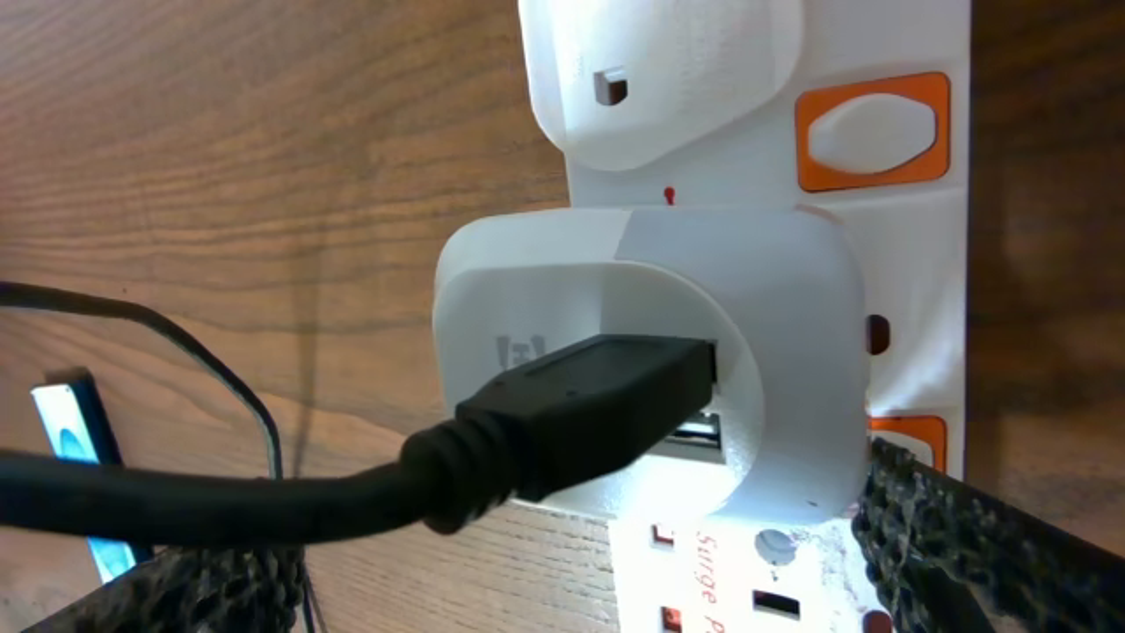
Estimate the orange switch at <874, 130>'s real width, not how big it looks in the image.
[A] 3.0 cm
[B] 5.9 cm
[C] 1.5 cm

C

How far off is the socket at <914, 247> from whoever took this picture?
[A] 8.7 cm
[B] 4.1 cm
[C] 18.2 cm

A

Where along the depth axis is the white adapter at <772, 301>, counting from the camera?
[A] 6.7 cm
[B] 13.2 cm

A

